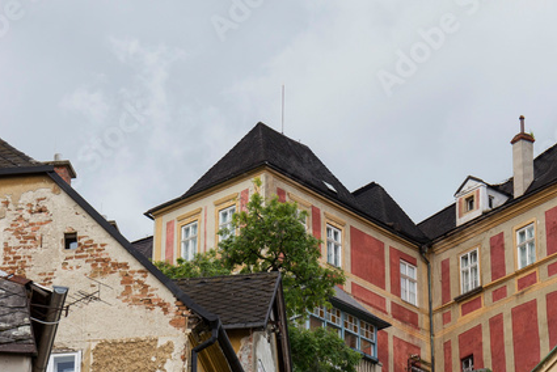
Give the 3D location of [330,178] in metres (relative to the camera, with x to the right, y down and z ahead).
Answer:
(1.81, -0.25, 56.91)

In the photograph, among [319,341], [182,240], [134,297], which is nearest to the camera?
[134,297]

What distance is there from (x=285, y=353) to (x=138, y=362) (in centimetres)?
791

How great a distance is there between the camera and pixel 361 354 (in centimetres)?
4615

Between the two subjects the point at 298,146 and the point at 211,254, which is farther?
the point at 298,146

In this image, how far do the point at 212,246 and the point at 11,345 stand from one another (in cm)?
4095

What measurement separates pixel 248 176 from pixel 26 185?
27.8 metres

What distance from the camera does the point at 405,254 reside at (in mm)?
56777

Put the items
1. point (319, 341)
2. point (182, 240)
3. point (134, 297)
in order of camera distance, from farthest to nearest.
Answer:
point (182, 240) → point (319, 341) → point (134, 297)

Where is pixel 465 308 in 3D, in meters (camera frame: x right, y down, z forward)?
(6.32, 4.13, 55.32)

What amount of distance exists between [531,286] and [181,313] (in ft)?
105

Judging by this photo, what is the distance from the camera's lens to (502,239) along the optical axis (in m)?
55.3

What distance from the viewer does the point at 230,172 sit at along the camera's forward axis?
5333cm

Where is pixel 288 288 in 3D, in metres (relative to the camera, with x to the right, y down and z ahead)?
(0.26, 2.59, 41.52)

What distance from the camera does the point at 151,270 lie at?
23.2 meters

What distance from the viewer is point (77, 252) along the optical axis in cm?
2363

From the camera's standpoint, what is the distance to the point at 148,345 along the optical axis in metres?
22.3

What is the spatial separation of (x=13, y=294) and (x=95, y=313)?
10.6 metres

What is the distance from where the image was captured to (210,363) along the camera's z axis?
2274 cm

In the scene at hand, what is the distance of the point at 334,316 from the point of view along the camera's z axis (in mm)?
50238

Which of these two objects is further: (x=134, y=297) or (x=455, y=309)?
(x=455, y=309)

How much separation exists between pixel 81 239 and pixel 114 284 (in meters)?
1.11

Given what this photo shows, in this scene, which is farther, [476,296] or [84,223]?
[476,296]
